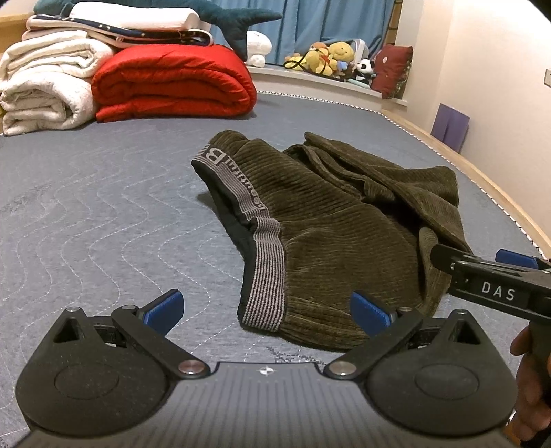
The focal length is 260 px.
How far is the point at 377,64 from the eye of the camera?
1.287m

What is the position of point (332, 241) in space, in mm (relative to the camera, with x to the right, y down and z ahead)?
(91, 19, 349)

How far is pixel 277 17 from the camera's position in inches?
27.45

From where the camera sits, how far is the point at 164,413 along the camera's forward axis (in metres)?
0.041

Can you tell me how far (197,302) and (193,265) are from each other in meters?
0.054

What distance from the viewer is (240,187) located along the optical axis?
369 millimetres

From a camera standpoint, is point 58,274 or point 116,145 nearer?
point 58,274

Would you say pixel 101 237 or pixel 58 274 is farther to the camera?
pixel 101 237

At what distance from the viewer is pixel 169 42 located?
2.270ft

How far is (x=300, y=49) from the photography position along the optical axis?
5.213 feet

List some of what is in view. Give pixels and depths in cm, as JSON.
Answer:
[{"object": "grey quilted bed", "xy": [86, 207], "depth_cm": 35.4}, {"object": "striped grey waistband", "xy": [265, 272], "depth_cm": 27.3}, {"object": "red quilt", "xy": [172, 83], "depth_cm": 69.4}]

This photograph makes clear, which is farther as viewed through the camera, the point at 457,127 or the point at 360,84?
the point at 360,84

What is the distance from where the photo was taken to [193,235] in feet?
1.127

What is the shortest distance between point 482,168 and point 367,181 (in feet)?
3.857

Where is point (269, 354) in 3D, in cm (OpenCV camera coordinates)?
(0.2, 12.2, 22.7)

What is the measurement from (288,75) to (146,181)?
1.135m

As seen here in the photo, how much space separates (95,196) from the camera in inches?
15.06

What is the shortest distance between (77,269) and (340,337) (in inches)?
12.51
